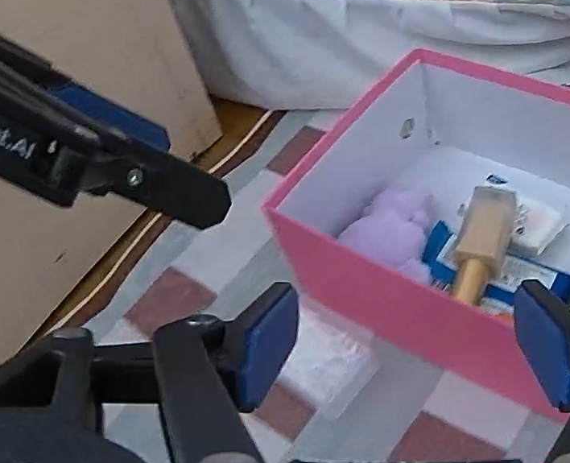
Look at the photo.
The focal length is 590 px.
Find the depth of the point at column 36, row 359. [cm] About 8.6 cm
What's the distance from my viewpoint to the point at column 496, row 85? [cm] About 45.4 cm
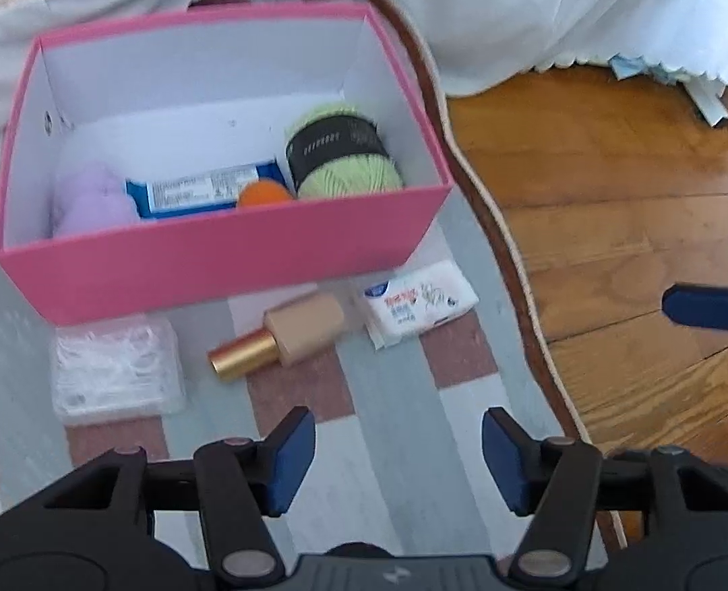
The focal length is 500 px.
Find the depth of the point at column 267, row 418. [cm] About 33.2 cm
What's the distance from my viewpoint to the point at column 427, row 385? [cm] About 36.7 cm
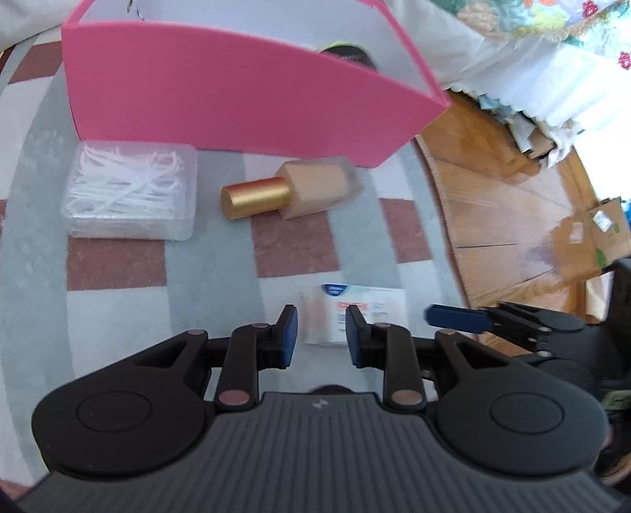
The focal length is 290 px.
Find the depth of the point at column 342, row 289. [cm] About 20.1 cm
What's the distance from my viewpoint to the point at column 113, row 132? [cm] About 16.2 cm
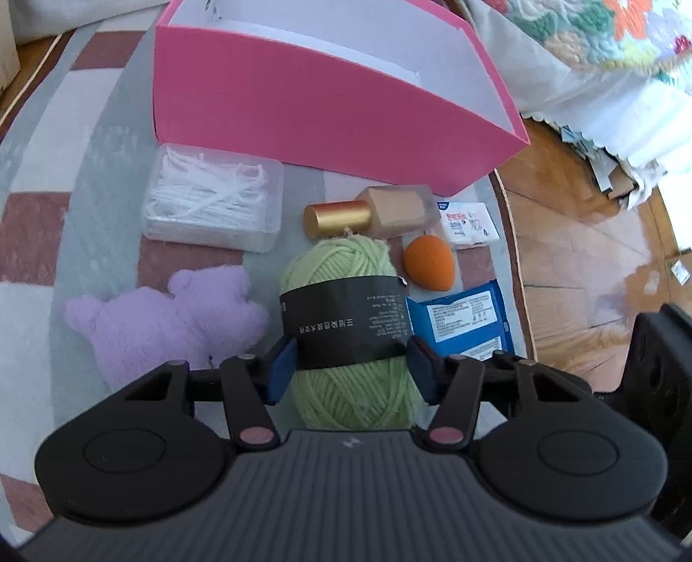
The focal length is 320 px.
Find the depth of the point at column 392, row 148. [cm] About 23.4 cm
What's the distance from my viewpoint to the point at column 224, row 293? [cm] About 16.6 cm
